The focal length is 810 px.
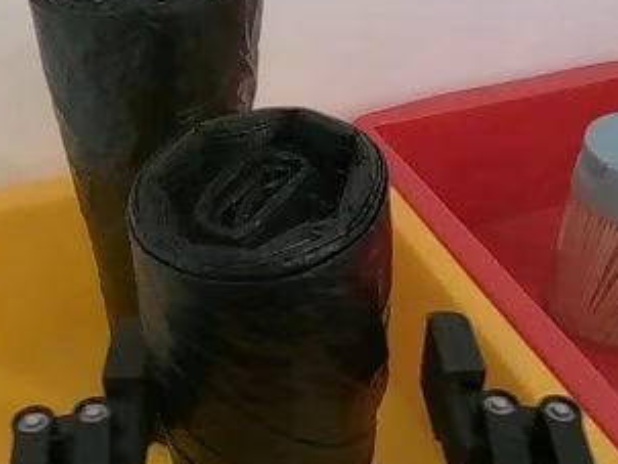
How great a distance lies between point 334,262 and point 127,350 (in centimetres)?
5.2

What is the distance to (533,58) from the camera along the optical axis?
0.385 meters

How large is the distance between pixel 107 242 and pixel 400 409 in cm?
13.5

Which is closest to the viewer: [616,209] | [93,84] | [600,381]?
[93,84]

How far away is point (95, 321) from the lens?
33.5 cm

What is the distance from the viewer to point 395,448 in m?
0.298

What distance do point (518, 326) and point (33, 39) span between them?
19.6 centimetres

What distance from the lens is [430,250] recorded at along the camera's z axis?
276mm

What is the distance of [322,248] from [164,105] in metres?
0.083

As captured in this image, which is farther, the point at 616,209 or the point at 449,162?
the point at 449,162

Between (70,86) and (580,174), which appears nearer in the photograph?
(70,86)

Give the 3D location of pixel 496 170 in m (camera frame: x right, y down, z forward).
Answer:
(0.088, -0.029, 0.386)

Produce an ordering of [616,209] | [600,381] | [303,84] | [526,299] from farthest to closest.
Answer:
[303,84] → [616,209] → [526,299] → [600,381]

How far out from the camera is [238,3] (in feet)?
0.677

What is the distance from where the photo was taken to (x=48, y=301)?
32.3cm

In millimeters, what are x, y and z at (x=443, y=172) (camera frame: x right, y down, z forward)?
(61, -27, 373)

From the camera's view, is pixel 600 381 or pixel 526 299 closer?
pixel 600 381

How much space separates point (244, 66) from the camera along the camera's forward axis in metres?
0.220

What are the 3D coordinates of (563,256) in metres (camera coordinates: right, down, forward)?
(0.103, 0.010, 0.331)

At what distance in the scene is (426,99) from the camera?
1.219ft

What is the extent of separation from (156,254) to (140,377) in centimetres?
3.0

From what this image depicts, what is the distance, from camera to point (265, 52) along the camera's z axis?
1.085 ft
